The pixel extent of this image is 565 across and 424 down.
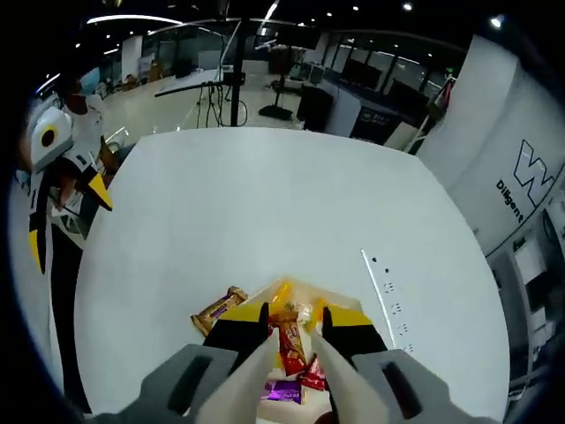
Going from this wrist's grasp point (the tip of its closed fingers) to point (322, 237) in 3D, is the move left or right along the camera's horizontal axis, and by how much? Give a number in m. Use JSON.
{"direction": "right", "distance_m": 0.042}

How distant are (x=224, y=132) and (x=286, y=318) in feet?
1.71

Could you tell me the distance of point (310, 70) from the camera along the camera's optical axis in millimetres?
3344

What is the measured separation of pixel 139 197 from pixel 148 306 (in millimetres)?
234

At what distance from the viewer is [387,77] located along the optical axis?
2787 millimetres

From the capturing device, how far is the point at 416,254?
35.6 centimetres

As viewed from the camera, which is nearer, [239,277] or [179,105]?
[239,277]

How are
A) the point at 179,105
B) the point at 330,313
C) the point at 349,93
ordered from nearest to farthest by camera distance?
the point at 330,313
the point at 349,93
the point at 179,105

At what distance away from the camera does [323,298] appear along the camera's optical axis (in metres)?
0.24

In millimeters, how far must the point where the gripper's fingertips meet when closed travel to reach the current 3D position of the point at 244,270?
162

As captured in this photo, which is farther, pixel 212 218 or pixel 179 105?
pixel 179 105

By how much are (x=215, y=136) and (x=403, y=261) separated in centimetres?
58.3

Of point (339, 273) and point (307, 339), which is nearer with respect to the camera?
point (307, 339)

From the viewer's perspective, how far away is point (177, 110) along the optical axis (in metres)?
2.17

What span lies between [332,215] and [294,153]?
0.22 metres

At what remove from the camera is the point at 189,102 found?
7.800ft

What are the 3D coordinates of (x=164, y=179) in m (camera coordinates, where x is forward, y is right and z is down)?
(0.338, -0.288, -0.090)

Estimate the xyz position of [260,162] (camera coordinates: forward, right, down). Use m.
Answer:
(0.434, -0.079, -0.141)

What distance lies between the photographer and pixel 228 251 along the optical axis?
0.913 feet

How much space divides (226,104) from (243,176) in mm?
2885

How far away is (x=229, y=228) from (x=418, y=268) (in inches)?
15.46

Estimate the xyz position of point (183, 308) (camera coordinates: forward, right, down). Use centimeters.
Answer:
(20.6, -15.4, 12.4)

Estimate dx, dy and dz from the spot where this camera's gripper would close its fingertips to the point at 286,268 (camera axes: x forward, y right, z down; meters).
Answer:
(0.155, -0.022, 0.019)

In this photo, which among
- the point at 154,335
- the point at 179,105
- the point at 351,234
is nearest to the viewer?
the point at 154,335

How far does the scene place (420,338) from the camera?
0.764ft

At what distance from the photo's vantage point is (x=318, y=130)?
2402 mm

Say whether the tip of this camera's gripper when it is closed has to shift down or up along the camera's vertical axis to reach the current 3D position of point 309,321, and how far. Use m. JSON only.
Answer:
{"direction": "down", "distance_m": 0.077}
